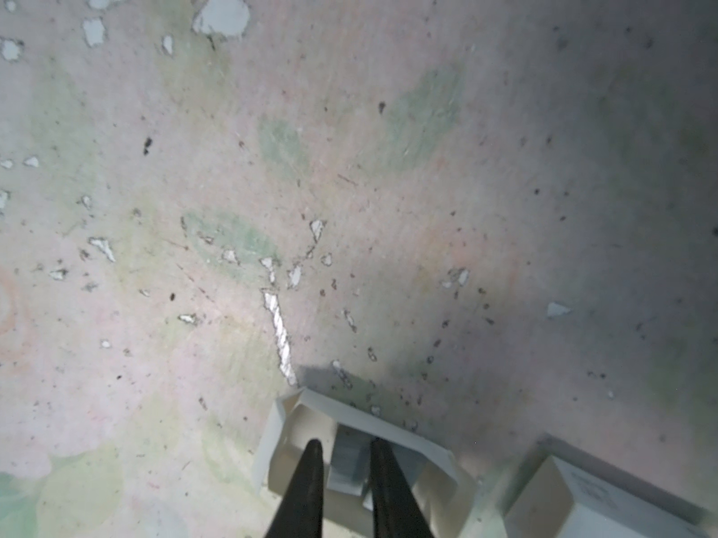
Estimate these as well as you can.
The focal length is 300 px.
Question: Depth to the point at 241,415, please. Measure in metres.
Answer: About 0.11 m.

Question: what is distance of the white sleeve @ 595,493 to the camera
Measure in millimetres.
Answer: About 92 mm.

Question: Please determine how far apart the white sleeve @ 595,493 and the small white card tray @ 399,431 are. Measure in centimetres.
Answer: About 6 cm.

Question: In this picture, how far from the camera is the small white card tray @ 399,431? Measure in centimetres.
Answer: About 10 cm.

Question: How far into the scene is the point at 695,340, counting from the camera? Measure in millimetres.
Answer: About 94 mm.

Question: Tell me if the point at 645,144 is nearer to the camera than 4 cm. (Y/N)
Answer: N.

